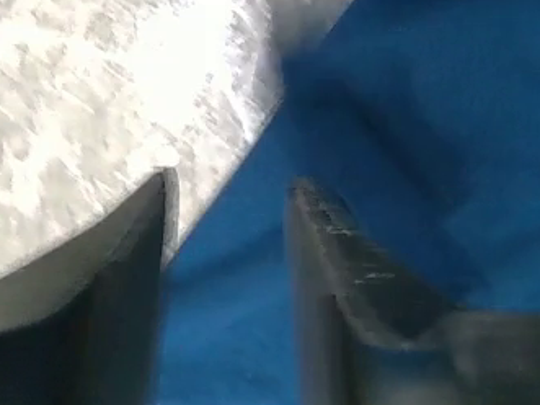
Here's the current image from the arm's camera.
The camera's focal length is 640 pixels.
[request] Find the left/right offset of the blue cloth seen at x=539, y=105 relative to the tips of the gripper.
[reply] The off-center distance of the blue cloth seen at x=539, y=105 from the gripper centerline is 94 millimeters right.
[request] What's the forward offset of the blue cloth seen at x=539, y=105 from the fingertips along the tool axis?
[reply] In the gripper's forward direction, the gap from the tips to the blue cloth seen at x=539, y=105 measures 49 millimeters.
